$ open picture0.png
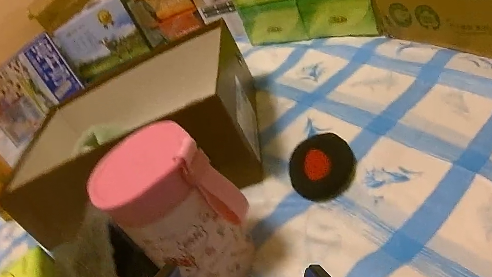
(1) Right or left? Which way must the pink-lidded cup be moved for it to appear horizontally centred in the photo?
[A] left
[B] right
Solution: [B] right
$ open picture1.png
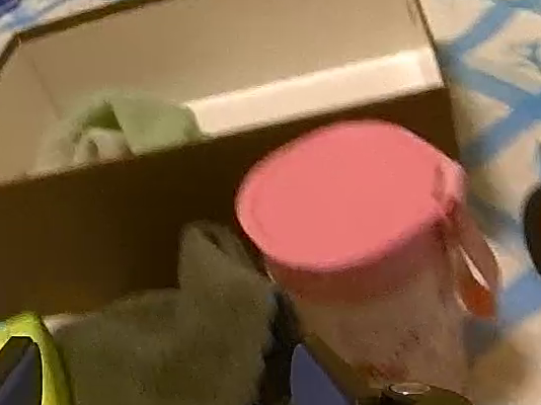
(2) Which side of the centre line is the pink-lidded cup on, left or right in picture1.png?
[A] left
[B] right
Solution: [B] right
